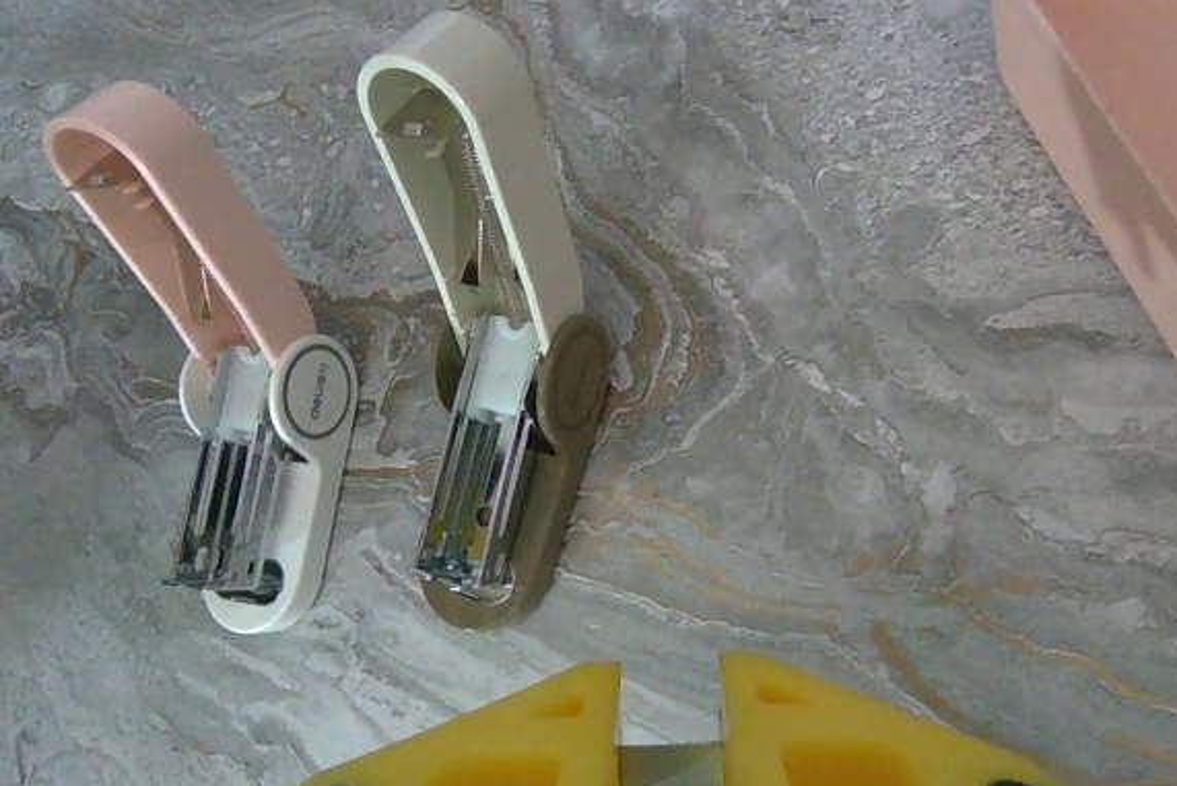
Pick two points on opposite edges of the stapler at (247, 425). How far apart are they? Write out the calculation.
True size ≈ 10.9 cm
Edges: (152, 90), (301, 614)
Size in the image = √((301 - 152)² + (614 - 90)²) = 545 px
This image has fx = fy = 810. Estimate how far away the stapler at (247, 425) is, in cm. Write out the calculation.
Distance = focal length × true size / size in the image = 810 × 10.9 / 545 = 16.2 cm
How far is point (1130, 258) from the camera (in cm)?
14.1
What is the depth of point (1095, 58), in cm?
15.6
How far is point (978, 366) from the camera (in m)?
0.15
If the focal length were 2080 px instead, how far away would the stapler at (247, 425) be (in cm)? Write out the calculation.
Distance = focal length × true size / size in the image = 2080 × 10.9 / 545 = 41.6 cm
